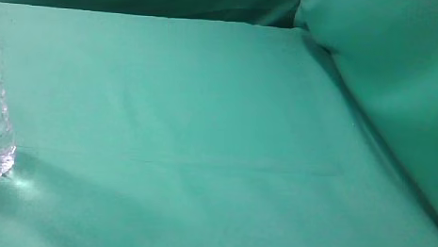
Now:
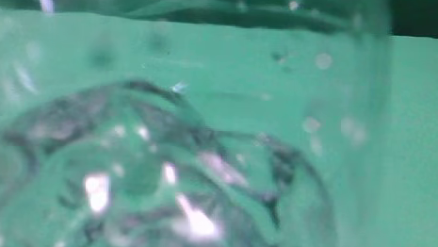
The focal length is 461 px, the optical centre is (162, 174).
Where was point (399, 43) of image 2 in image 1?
[144, 19]
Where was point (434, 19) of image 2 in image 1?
[172, 7]
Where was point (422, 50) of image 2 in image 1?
[154, 23]
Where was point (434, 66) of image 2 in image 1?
[155, 31]
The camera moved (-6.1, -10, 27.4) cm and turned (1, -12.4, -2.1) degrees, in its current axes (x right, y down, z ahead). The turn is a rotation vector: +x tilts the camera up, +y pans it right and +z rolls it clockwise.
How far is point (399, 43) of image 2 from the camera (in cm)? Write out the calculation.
Same point in image 1: (144, 19)
Lens distortion: small
Without the rotation = (144, 19) rotated by (-1, 12.4, 2.1) degrees = (250, 27)
Disparity in x = 250 − 399 = -149 px
Pixels from centre = 250 − 162 = 88 px
Depth = (focal length × move right − pixels from centre × move ahead) / disparity = (461 × (-6.1) − 88 × 27.4) / (-149) = (-2812.1 − 2411.2) / (-149) = -5223.3 / (-149) = 35.1 cm
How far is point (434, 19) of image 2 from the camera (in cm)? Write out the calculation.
Same point in image 1: (172, 7)
Lens distortion: small
Without the rotation = (172, 7) rotated by (-1, 12.4, 2.1) degrees = (280, 14)
Disparity in x = 280 − 434 = -154 px
Pixels from centre = 280 − 162 = 118 px
Depth = (focal length × move right − pixels from centre × move ahead) / disparity = (461 × (-6.1) − 118 × 27.4) / (-154) = (-2812.1 − 3233.2) / (-154) = -6045.3 / (-154) = 39.3 cm
